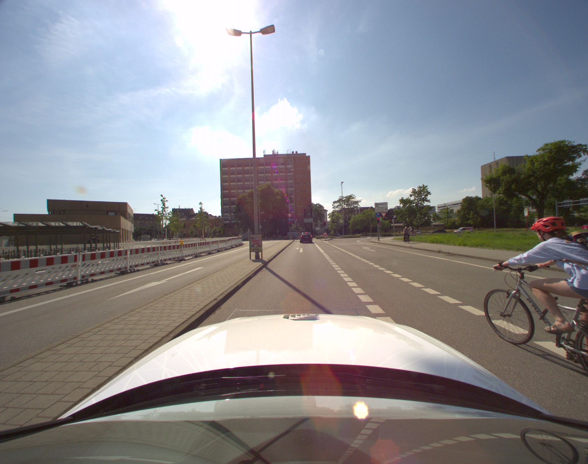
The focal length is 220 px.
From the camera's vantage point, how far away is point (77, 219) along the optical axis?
27.0m

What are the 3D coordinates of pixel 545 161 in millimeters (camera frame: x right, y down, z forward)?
(28892, -7930, 25651)

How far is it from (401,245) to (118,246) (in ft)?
105

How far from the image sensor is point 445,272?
797 cm

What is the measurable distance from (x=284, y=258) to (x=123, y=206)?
37525 millimetres

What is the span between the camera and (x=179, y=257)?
1412 cm

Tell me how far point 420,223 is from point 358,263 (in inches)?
2288

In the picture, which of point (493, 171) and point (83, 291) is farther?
point (493, 171)

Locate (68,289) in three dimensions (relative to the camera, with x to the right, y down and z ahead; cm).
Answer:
(-722, 184, 693)

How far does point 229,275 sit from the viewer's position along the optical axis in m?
7.05

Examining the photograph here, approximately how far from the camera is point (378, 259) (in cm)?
1194

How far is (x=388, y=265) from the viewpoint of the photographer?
9.76 meters

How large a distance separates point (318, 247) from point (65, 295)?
56.9 ft

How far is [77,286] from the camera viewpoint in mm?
7394

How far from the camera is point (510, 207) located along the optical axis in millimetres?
76046

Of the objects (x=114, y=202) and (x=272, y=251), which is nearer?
(x=272, y=251)

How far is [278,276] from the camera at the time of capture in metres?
7.52

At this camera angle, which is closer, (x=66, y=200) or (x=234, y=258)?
(x=234, y=258)

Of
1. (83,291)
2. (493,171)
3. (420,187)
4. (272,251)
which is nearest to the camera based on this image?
(83,291)

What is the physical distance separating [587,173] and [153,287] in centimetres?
10160

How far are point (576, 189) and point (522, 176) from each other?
63086 mm

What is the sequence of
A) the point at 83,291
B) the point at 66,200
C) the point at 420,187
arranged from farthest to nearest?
the point at 420,187 > the point at 66,200 > the point at 83,291

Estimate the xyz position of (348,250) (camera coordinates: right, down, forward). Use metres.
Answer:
(3.97, 1.54, 17.29)
